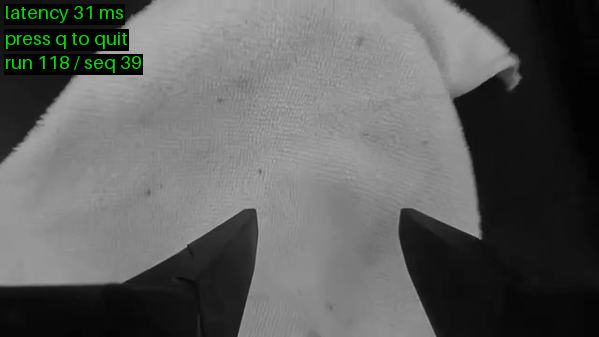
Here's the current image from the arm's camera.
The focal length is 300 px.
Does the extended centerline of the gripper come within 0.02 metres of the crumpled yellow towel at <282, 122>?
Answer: no
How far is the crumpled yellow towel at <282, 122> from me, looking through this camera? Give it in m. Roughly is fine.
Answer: 0.12
